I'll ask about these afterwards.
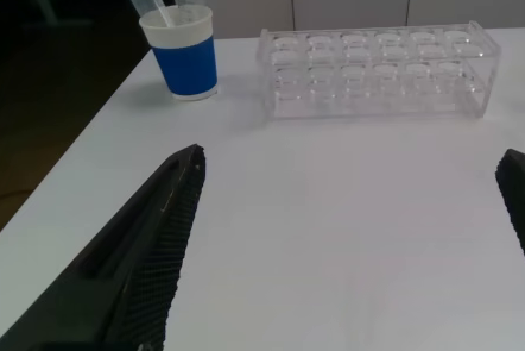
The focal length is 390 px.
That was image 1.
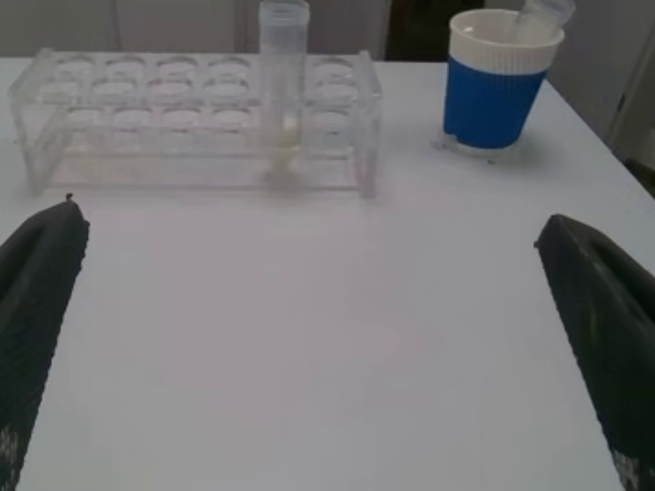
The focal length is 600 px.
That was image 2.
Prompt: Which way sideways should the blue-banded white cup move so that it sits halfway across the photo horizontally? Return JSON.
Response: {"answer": "left"}

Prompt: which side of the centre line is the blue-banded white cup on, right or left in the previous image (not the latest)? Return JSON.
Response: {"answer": "left"}

